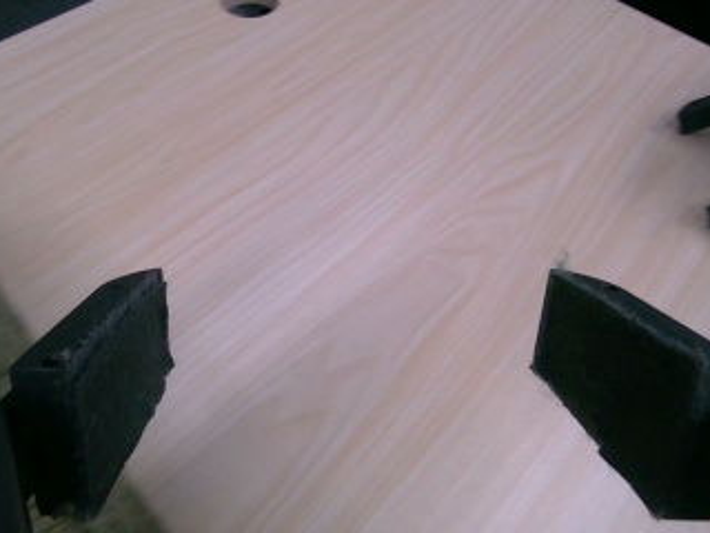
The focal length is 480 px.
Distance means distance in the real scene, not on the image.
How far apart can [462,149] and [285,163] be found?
0.404 ft

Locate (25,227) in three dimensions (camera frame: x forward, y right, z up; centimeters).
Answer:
(26.7, -19.5, 2.3)

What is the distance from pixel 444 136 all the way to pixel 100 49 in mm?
267

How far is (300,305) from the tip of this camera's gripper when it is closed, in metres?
0.155

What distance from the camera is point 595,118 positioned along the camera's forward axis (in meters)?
0.374

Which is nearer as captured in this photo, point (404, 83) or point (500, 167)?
point (500, 167)

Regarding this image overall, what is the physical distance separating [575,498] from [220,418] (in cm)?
17.3

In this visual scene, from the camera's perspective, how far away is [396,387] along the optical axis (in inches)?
9.87

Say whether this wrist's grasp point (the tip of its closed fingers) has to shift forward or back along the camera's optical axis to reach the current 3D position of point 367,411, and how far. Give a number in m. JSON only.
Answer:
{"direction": "forward", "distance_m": 0.129}

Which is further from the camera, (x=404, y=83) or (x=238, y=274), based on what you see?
(x=404, y=83)

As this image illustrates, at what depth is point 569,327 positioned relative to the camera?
0.297 ft

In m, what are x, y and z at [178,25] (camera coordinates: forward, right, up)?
(0.374, -0.142, 0.194)

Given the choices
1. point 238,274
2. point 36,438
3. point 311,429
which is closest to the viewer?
point 36,438

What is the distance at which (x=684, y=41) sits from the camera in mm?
437

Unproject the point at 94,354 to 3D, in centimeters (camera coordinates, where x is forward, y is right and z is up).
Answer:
(6.5, -3.7, -1.3)

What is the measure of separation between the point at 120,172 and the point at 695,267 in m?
0.365

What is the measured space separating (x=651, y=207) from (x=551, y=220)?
7.4 cm

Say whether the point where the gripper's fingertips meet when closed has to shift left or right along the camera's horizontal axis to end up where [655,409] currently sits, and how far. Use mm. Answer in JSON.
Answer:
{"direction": "right", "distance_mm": 44}

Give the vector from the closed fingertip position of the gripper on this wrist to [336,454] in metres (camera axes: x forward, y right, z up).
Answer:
(0.116, -0.008, -0.082)

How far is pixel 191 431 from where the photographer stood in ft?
0.739

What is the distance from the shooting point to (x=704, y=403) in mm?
67

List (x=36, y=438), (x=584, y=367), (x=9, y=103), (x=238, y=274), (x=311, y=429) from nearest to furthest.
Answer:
(x=36, y=438)
(x=584, y=367)
(x=311, y=429)
(x=238, y=274)
(x=9, y=103)

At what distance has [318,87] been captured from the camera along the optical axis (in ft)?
1.168

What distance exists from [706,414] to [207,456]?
205 millimetres

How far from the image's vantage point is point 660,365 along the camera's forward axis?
7.2 cm

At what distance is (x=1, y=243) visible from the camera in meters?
0.260

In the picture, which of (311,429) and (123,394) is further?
(311,429)
